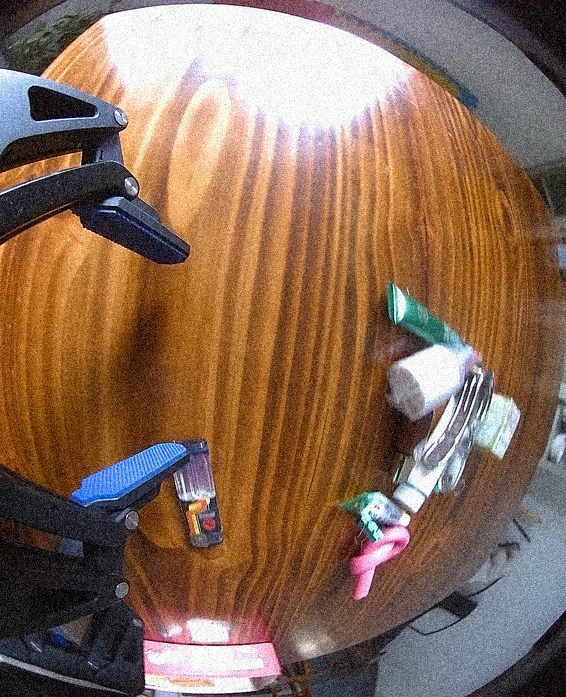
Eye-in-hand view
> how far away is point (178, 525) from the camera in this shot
15.8 centimeters
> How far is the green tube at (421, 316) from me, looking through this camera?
15.4 centimeters
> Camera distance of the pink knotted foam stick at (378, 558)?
16.7 centimeters
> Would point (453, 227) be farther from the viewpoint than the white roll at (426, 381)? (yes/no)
yes
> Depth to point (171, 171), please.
12.8 centimeters
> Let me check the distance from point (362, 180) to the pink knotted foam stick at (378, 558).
30.5 centimeters
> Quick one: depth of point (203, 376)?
14.8 centimeters
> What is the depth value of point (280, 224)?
14.5 centimeters
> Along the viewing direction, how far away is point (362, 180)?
15.1 centimeters
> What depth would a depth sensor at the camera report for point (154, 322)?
13.9 centimeters
